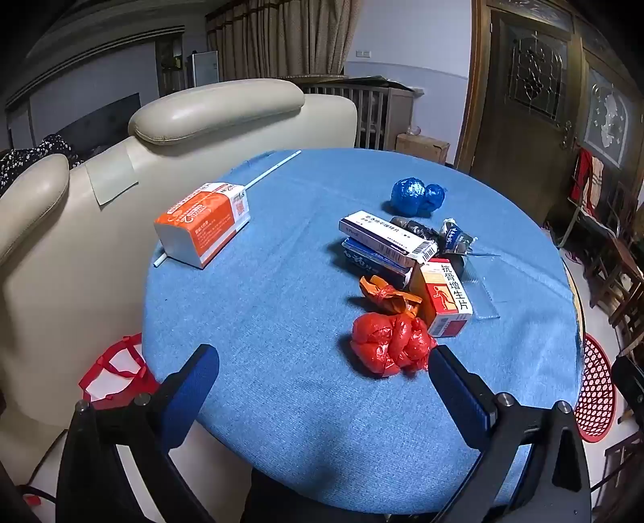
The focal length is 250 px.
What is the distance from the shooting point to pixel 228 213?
1.128 ft

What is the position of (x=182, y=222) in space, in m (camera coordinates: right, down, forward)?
(-0.181, -0.070, 0.283)

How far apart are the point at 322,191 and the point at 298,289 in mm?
272

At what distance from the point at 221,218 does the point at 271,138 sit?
1.501 ft

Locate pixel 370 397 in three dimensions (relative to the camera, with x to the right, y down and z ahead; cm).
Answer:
(4.6, 11.1, 20.3)

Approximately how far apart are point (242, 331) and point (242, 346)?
20 mm

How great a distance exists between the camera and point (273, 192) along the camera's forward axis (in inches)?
19.22

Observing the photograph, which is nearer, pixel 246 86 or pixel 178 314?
pixel 178 314

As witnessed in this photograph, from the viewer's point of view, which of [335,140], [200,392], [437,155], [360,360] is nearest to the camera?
[200,392]

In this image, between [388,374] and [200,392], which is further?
[388,374]

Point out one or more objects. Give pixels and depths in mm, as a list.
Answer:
- orange wrapper (386, 295): 254 mm
- crumpled red bag (388, 348): 202 mm
- blue-clothed table (281, 402): 199 mm

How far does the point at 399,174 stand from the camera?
1.912 feet

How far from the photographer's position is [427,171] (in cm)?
63.0

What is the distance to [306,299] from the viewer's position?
0.286 m

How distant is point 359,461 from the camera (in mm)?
160

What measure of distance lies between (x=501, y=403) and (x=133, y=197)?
0.634 meters

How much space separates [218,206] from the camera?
31.9 centimetres

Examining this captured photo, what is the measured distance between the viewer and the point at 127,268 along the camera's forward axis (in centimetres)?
46.8
